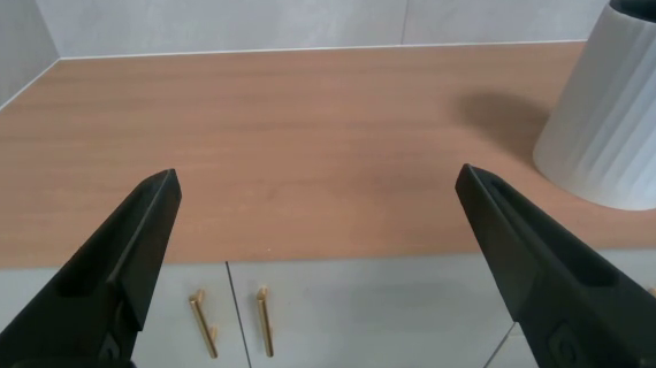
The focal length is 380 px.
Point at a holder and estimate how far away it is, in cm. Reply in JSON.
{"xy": [610, 112], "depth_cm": 39.4}
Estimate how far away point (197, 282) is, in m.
0.425
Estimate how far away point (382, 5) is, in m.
0.809
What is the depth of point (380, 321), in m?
0.514
